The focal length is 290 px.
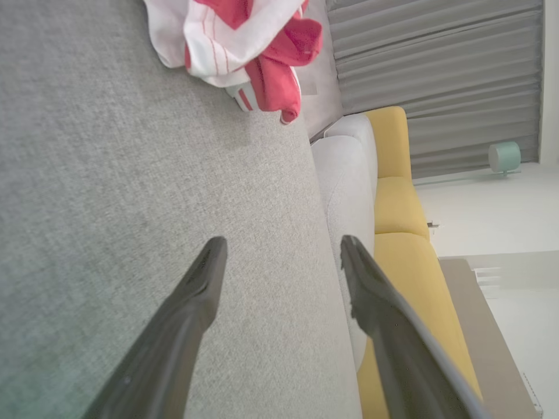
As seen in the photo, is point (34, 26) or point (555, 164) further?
point (555, 164)

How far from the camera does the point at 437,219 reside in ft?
7.89

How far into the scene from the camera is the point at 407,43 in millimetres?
3081

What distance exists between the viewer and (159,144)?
132 mm

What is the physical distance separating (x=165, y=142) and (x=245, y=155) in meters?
0.07

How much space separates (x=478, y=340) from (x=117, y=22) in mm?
1594

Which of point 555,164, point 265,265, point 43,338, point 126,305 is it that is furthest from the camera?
point 555,164

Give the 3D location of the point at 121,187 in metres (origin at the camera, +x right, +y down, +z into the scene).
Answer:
(-0.062, -0.009, 0.113)

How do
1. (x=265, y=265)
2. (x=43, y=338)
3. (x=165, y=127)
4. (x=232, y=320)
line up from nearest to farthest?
1. (x=43, y=338)
2. (x=165, y=127)
3. (x=232, y=320)
4. (x=265, y=265)

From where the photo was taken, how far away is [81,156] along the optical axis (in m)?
0.10

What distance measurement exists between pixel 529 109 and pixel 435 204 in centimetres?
159.8

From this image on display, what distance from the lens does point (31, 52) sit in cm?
9.0

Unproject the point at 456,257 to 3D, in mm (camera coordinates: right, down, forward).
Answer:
(1163, 317, 1833)

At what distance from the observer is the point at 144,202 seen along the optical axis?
4.77 inches

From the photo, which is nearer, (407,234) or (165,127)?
(165,127)

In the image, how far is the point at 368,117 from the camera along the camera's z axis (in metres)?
2.70

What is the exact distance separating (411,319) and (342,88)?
12.248 ft

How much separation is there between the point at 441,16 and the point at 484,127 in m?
1.26

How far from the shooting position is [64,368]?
0.295 feet

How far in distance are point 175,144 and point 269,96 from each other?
64mm

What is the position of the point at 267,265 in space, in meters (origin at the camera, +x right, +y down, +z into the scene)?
(-0.008, 0.041, 0.206)

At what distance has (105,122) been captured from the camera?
0.361ft
